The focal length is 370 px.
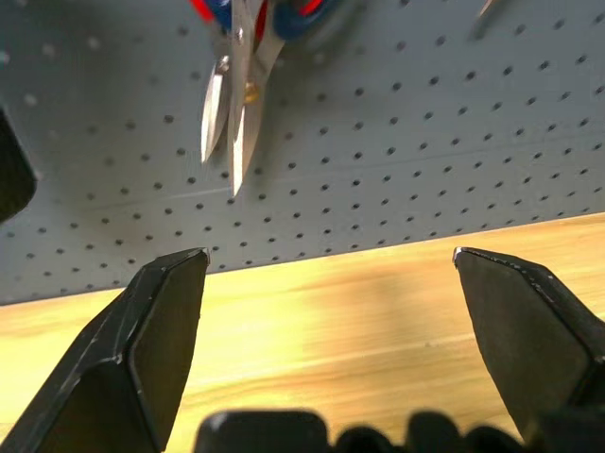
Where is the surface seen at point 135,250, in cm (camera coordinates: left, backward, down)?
(13.9, -31.2, 1.9)

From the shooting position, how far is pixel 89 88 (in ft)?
0.688

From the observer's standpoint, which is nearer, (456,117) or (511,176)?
(456,117)

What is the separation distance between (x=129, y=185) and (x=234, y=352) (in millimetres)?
145

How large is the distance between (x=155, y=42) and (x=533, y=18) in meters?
0.209

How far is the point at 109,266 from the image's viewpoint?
0.324m

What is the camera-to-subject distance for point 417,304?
0.295 meters

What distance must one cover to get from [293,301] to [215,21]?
209 millimetres

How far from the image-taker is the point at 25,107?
214 mm

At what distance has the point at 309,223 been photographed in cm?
30.6

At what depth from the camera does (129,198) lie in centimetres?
27.2

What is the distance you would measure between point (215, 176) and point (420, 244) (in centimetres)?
18.9

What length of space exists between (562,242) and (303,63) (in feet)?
0.933

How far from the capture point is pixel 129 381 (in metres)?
0.062

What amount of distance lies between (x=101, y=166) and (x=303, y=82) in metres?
0.146

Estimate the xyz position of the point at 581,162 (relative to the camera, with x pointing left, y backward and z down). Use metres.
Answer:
(-0.220, -0.288, -0.051)

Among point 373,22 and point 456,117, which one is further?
point 456,117

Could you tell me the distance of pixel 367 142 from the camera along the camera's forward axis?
255mm

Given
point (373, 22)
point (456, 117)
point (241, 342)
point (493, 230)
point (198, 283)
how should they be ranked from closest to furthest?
point (198, 283), point (373, 22), point (456, 117), point (241, 342), point (493, 230)

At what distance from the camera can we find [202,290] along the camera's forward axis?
101 millimetres

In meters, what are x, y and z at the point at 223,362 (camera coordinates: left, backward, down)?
(0.058, -0.277, 0.101)

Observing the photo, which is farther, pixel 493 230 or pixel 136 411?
pixel 493 230

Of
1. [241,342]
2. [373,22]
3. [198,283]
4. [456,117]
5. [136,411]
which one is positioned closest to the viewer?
[136,411]
